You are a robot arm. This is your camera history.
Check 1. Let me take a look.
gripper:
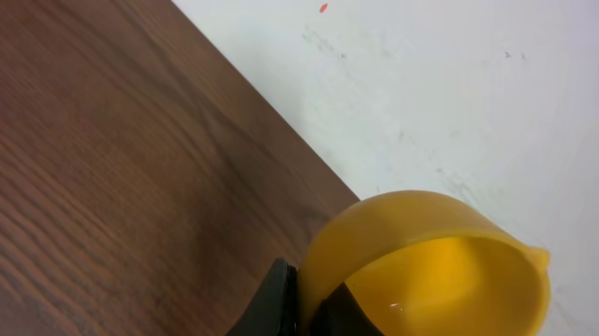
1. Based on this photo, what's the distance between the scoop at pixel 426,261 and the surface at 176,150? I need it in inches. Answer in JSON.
{"value_in": 12.6}
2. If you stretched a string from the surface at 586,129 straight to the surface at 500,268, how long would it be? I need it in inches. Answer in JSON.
{"value_in": 11.7}
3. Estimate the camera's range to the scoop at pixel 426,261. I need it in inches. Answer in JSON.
{"value_in": 4.1}
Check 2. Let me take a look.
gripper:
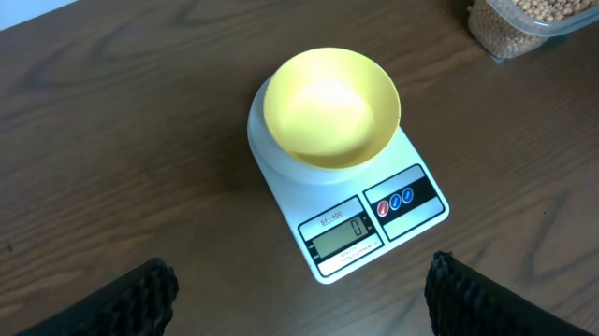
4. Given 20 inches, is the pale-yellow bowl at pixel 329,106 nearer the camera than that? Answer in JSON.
{"value": true}
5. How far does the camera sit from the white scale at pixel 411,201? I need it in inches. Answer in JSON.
{"value_in": 11.9}
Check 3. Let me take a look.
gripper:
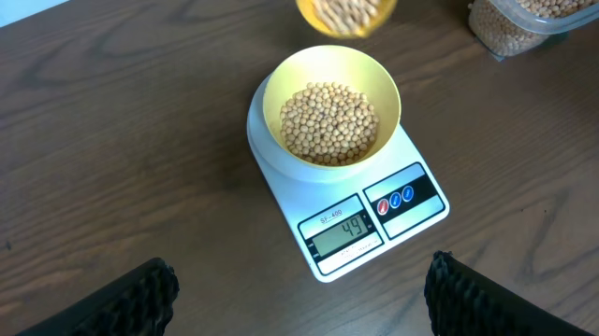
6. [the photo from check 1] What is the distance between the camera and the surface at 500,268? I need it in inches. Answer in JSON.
{"value_in": 3.7}
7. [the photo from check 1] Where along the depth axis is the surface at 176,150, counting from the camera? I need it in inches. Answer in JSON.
{"value_in": 14.0}
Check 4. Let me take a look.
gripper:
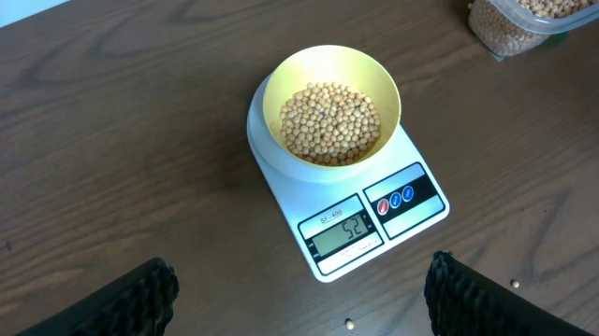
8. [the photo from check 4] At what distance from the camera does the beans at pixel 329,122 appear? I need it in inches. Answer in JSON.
{"value_in": 11.5}
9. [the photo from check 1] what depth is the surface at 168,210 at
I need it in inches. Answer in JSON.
{"value_in": 12.8}
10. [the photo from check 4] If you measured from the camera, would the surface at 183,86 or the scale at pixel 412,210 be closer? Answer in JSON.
{"value": "scale at pixel 412,210"}
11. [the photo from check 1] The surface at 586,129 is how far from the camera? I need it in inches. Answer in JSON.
{"value_in": 11.4}
